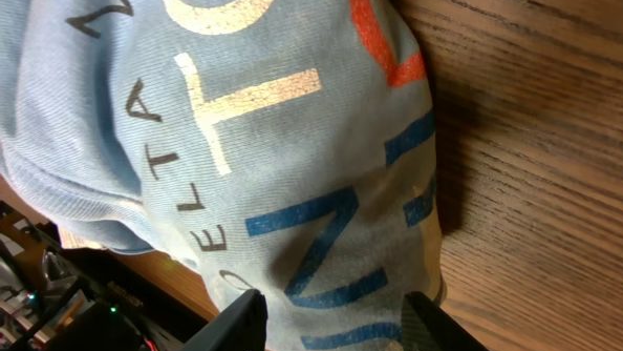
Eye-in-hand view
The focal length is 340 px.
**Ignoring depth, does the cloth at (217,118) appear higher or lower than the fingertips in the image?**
Higher

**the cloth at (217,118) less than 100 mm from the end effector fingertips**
Yep

